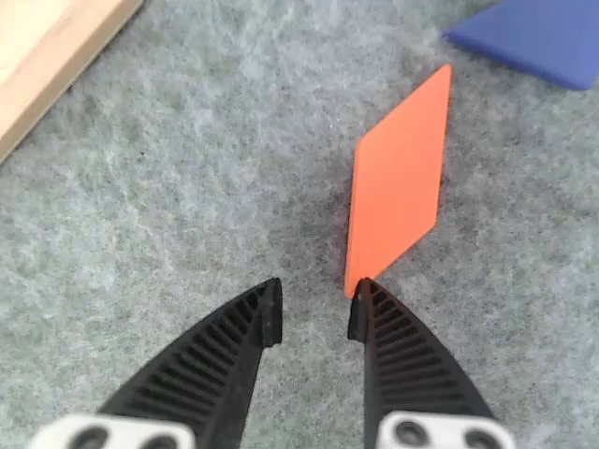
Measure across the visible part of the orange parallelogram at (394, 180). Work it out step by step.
Actual span ≈ 2.7 cm
Endpoints: (352, 176), (440, 185)
Span in pixels = sqrt((440 - 352)^2 + (185 - 176)^2) = 88 px
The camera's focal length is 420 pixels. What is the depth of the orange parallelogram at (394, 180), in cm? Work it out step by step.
Distance = focal length * actual span / span in pixels = 420 * 2.7 / 88 = 12.9 cm
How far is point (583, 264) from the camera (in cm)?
14.0
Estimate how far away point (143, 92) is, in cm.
12.8
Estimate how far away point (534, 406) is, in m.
0.145
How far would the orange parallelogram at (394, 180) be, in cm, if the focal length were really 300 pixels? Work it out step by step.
Distance = focal length * actual span / span in pixels = 300 * 2.7 / 88 = 9.2 cm
